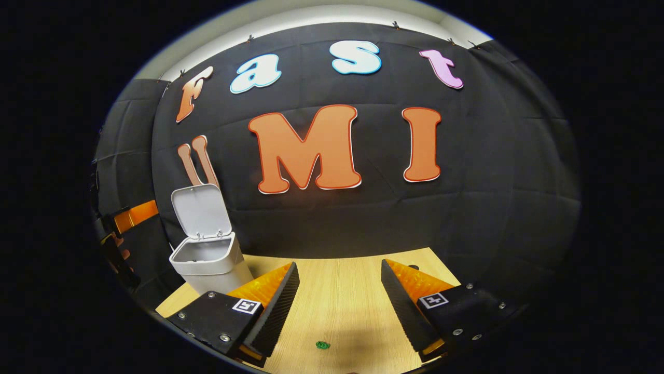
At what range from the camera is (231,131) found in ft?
1.694

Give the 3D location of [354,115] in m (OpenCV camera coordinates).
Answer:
(0.070, -0.278, 0.484)

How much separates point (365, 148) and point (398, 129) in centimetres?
13.9

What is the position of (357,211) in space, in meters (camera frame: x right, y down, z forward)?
(0.090, 0.080, 0.595)

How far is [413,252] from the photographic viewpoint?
635 millimetres

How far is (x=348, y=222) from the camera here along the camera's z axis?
2.006 feet

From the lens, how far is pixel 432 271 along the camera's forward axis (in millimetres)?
479

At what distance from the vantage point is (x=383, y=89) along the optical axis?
45.1 centimetres

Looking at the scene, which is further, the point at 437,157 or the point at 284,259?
the point at 284,259

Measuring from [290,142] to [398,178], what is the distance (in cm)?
39.0

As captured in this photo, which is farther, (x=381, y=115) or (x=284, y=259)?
(x=284, y=259)

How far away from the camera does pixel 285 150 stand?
1.745 ft

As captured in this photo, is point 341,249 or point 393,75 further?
point 341,249

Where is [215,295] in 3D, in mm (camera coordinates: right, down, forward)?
(-73, 73, 66)

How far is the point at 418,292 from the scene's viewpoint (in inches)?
3.25

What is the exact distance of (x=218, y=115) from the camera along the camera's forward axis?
1.604 feet

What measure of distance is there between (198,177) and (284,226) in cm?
43.2

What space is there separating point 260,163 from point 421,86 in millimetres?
675

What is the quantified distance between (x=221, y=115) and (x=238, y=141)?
162mm

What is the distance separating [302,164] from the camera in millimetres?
547
